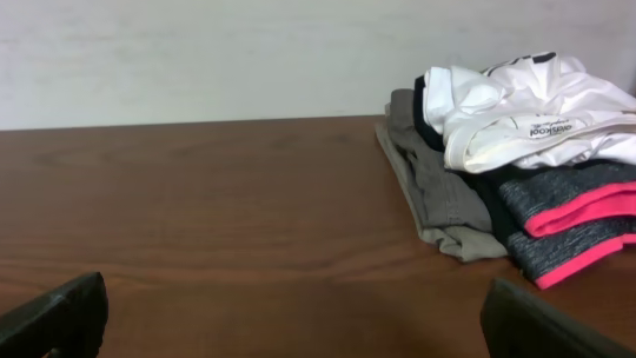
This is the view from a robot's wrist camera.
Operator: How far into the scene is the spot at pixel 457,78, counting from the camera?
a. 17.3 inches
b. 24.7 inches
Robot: a
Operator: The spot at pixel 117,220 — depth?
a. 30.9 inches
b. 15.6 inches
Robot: b
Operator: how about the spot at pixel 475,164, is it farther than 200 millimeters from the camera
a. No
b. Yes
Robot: b
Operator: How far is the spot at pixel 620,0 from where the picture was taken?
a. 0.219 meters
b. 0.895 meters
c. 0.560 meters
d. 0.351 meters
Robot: c
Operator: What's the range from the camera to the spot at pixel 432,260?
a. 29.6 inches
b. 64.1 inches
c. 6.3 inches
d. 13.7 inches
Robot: d
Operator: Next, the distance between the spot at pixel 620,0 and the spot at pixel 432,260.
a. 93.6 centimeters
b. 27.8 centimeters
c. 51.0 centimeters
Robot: c
